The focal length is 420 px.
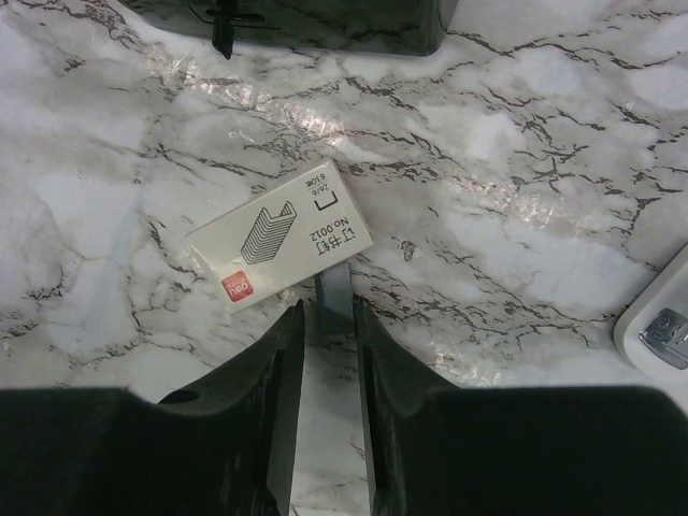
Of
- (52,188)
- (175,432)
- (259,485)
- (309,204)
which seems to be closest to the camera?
(175,432)

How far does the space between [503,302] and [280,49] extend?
0.115 metres

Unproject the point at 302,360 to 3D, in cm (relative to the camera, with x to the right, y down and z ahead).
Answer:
(-1.5, 3.5, 14.6)

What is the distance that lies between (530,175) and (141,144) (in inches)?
5.29

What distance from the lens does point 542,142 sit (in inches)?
5.42

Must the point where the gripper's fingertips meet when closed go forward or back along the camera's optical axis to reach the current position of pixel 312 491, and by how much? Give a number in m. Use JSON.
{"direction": "forward", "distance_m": 0.019}

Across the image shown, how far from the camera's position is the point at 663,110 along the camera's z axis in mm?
133

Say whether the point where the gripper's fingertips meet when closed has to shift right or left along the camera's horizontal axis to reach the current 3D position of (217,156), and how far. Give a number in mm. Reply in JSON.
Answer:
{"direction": "left", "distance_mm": 39}

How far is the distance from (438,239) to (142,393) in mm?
129

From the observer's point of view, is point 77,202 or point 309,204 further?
point 77,202

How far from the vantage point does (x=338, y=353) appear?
15.6cm

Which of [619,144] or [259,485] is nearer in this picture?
[259,485]

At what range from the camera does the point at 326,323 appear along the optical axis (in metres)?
0.151

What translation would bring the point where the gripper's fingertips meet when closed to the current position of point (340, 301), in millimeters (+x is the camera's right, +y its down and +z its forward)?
(4, -5, 1)

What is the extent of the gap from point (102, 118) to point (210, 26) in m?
0.051

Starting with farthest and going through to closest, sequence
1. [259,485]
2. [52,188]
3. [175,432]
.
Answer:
[52,188]
[259,485]
[175,432]

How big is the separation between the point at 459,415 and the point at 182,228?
0.458ft

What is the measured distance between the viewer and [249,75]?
141 millimetres

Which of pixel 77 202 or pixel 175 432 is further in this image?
pixel 77 202

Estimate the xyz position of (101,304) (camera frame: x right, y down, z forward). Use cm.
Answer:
(-9.4, 1.7, 16.0)

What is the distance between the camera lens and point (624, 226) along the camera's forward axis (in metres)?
0.141

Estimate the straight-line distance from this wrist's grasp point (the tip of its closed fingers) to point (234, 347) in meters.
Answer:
0.040

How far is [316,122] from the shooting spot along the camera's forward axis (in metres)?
0.142

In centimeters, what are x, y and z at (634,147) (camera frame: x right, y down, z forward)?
(9.4, -3.7, 13.6)

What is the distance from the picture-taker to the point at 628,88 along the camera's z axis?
0.133 metres

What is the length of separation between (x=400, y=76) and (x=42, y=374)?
178 millimetres

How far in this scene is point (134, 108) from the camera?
0.145 metres
